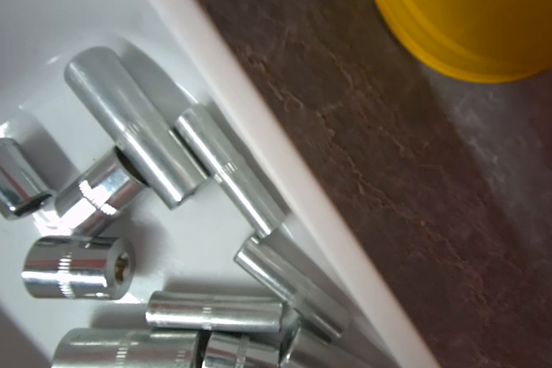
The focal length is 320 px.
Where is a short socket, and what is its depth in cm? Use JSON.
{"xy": [103, 360], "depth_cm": 11.2}
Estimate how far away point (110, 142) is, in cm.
11.1
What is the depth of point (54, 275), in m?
0.104
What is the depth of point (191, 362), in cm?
11.2
